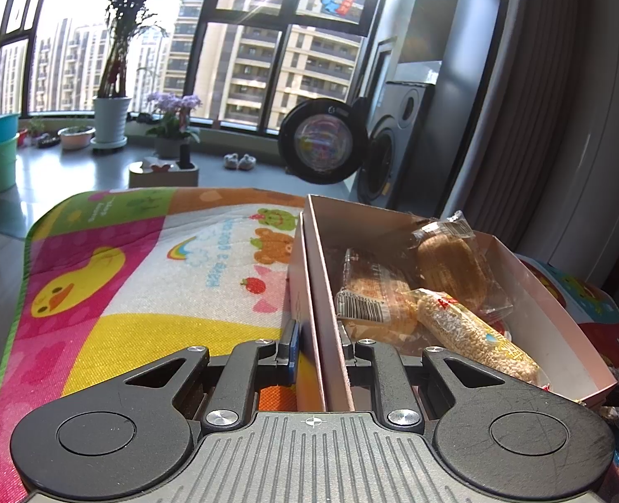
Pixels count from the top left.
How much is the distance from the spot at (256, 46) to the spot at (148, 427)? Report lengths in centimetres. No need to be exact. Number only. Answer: 266
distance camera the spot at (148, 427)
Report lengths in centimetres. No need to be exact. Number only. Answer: 5
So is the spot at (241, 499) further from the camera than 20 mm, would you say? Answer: yes
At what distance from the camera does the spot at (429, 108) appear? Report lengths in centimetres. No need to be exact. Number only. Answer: 106
